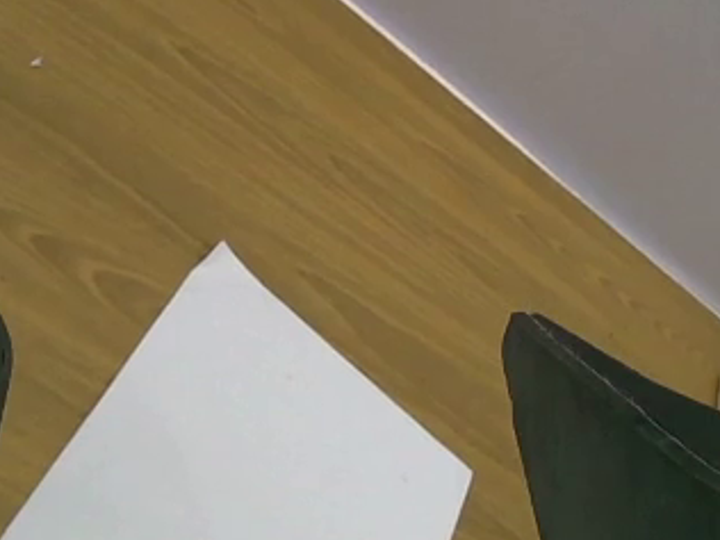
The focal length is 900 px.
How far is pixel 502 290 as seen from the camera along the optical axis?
63.3cm

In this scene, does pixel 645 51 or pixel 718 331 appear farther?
pixel 718 331

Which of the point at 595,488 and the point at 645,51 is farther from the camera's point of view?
the point at 645,51

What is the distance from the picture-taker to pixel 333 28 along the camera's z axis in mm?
634

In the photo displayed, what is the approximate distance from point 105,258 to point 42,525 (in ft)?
0.439

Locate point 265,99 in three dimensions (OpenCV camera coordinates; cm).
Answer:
(-6.1, -10.9, 56.1)

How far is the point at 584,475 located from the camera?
0.381ft

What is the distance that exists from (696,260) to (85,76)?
1.782 ft

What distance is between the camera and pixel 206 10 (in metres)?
0.558

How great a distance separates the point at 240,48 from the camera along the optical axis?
565 millimetres

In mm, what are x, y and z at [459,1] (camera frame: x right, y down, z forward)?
(71, -195, 643)

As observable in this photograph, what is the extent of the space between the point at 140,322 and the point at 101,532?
0.339ft

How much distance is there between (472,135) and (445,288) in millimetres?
147

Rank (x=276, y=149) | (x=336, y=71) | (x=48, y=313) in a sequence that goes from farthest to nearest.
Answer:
(x=336, y=71)
(x=276, y=149)
(x=48, y=313)

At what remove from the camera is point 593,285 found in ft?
2.322

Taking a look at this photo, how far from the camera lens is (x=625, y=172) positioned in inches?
28.65

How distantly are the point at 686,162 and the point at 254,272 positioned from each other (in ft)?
1.259

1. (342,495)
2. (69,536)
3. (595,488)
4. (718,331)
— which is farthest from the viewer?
(718,331)

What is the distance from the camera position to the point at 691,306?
78.8 centimetres

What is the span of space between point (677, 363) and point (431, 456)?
0.976 feet

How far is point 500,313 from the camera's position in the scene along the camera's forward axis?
0.621 m

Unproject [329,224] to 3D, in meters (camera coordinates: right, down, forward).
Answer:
(-0.020, -0.029, 0.553)

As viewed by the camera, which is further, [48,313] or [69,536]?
[48,313]
